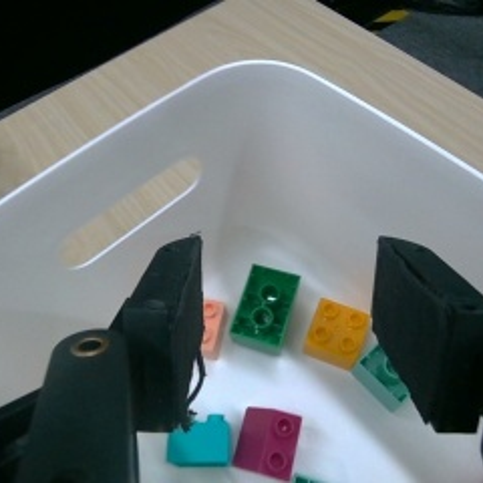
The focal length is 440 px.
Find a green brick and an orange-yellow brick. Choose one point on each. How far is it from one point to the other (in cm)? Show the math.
Green brick: pixel (262, 316), depth: about 26.4 cm
Orange-yellow brick: pixel (339, 327), depth: about 25.6 cm
Offset in the image plane: about 4.5 cm
Depth offset = 26.4 - 25.6 = 0.8 cm
Total distance = sqrt(offset in the image plane^2 + depth offset^2) = sqrt(4.5^2 + 0.8^2) = 4.6 cm
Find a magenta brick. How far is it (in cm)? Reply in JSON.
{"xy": [264, 453], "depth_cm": 21.7}
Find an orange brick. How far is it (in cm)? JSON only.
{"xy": [214, 306], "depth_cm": 26.4}
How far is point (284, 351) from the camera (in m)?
0.273
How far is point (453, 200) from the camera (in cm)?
17.1
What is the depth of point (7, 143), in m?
0.387
